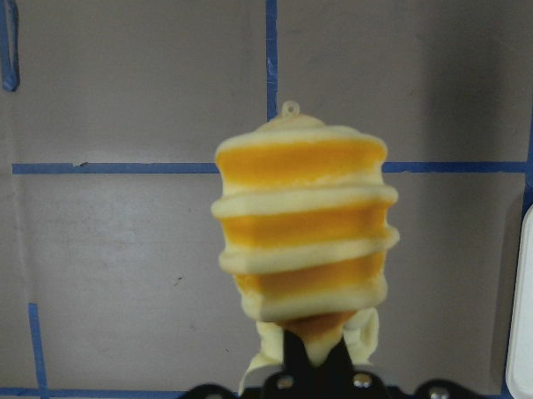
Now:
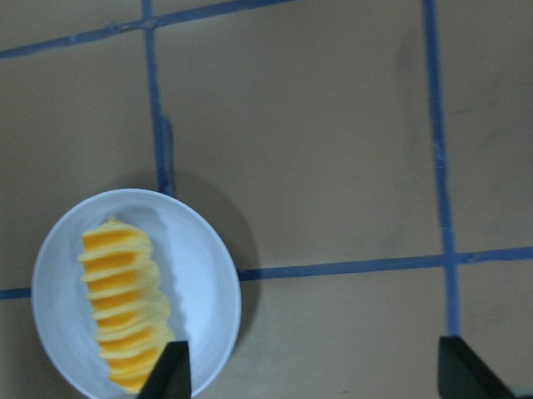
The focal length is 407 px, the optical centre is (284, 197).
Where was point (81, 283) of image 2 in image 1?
out of view
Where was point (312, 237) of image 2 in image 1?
[153, 137]
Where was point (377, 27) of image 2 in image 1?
out of view
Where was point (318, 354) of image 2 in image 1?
[154, 243]
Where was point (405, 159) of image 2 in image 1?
[241, 72]
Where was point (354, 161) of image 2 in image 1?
[195, 68]
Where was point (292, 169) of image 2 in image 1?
[137, 69]
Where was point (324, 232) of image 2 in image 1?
[164, 133]
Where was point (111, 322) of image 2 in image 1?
out of view
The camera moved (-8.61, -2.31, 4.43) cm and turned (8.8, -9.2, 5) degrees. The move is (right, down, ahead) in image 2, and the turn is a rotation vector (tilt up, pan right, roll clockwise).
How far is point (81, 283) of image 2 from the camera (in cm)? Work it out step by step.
Same point in image 1: out of view, so can't triangulate
Depth by eye ≈ 39.3 cm
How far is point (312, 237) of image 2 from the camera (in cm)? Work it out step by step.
Same point in image 1: (153, 137)
Lens distortion: small
Without the rotation = (153, 137) rotated by (-8.8, 9.2, -5) degrees = (221, 209)
Disparity in x = 221 − 312 = -91 px
Pixels from centre = 221 − 284 = -63 px
Depth = (focal length × move right − pixels from centre × move ahead) / disparity = (407 × (-8.61) − (-63) × 4.43) / (-91) = (-3504.27 − (-279.09)) / (-91) = -3225.18 / (-91) = 35.4 cm
